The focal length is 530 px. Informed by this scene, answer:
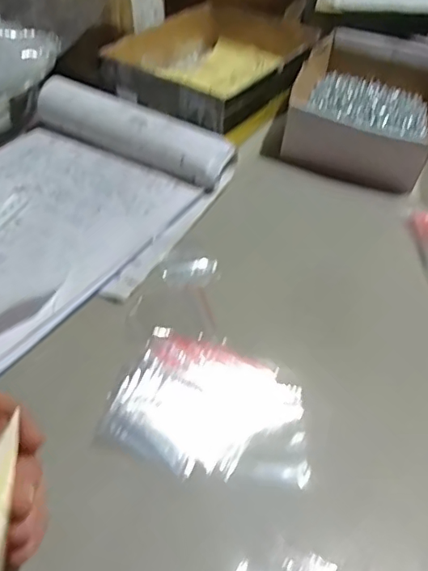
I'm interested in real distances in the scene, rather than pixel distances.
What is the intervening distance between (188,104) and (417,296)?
29.8 cm

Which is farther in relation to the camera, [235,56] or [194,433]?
[235,56]

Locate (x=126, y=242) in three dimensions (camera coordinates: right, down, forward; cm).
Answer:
(-7.6, -3.8, 46.8)

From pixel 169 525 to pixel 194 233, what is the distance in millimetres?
254

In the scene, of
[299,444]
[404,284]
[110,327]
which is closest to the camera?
[299,444]

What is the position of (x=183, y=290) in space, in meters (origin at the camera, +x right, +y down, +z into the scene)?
(-0.025, 0.004, 0.442)

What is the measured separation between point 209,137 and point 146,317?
0.21 meters

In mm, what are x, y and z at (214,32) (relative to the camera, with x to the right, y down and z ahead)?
(0, -355, 743)

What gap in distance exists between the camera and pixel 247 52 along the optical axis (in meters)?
0.73

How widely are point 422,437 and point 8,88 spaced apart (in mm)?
491

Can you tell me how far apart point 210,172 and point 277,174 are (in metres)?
0.10

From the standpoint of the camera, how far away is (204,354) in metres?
0.39

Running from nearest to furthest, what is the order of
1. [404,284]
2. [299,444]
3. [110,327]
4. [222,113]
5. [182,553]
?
[182,553], [299,444], [110,327], [404,284], [222,113]

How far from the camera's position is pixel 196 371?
381 mm

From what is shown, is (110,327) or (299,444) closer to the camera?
(299,444)

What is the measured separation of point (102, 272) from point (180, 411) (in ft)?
0.47

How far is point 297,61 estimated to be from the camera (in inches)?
24.58

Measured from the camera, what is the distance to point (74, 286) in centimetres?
43.0

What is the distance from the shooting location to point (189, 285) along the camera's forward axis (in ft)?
1.46

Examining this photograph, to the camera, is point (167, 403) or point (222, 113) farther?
point (222, 113)

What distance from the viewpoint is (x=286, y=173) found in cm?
58.2

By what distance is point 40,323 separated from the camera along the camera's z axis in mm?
403

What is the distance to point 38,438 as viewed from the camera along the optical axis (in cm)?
25.0
